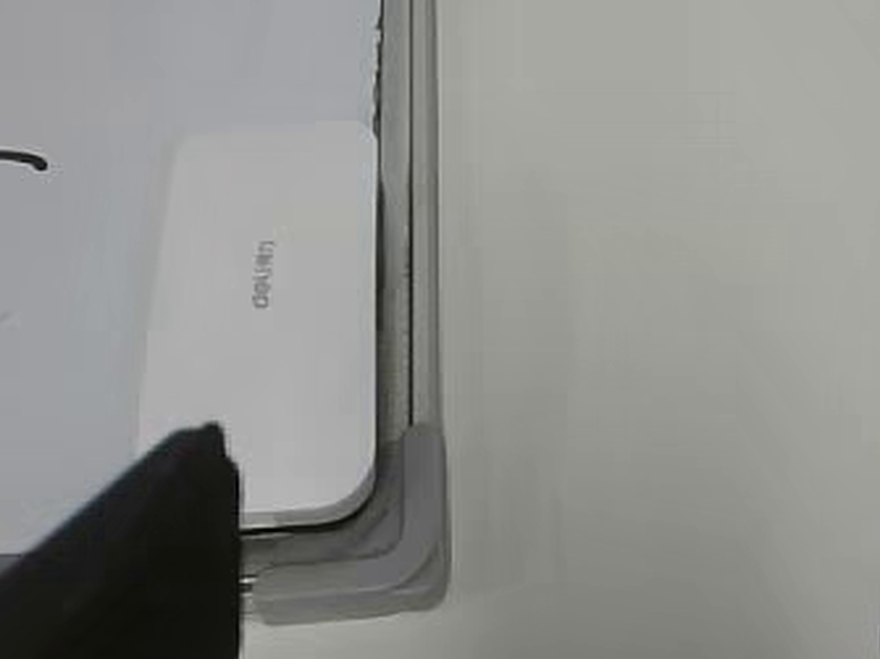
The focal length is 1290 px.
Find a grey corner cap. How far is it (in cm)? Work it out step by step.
Position in the image: (376, 563)
Opposite edges: (346, 519), (425, 607)
Span in the image = √((425 - 346)² + (607 - 519)²) = 118 px
Physical span ≈ 3.1 cm
Depth = focal length · physical span / span in the image = 1290 · 3.1 / 118 = 33.9 cm
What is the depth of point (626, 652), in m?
0.335
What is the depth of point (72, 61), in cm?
44.7
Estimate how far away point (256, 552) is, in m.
0.335
